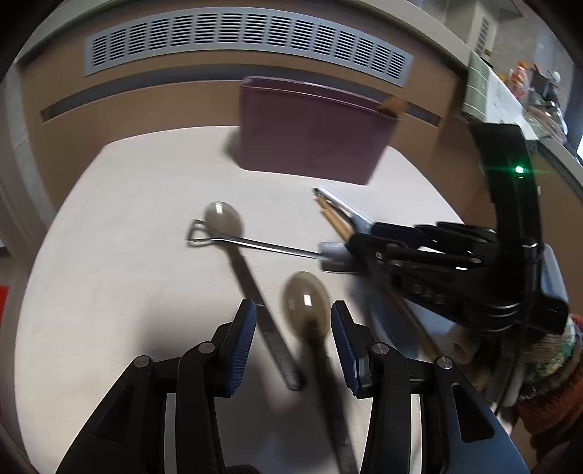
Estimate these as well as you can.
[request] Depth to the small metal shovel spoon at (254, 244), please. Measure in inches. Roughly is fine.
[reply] roughly 7 in
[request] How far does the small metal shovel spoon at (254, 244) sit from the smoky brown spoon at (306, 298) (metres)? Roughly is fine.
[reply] roughly 0.06 m
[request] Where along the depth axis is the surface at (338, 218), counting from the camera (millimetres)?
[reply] roughly 228 mm
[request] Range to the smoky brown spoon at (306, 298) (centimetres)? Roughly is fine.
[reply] roughly 15 cm
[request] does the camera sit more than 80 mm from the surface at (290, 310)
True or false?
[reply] true
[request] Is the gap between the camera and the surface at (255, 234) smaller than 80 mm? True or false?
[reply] false
